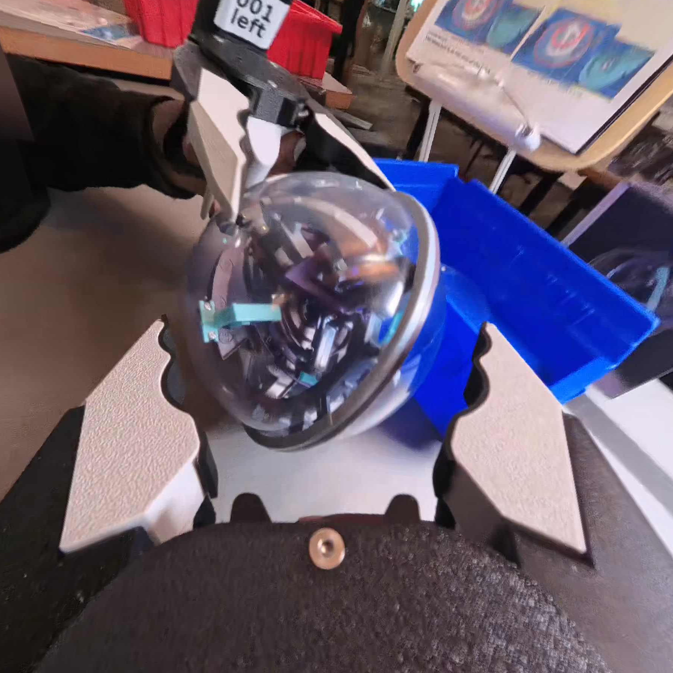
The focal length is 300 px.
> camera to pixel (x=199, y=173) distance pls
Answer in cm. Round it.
Maybe 24 cm.
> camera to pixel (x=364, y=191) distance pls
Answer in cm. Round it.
Maybe 14 cm.
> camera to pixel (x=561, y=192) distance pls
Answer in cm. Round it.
Maybe 332 cm.
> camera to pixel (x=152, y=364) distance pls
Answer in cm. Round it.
Maybe 9 cm.
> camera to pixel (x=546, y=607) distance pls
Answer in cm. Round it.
Maybe 4 cm.
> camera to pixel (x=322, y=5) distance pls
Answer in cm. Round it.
Maybe 291 cm.
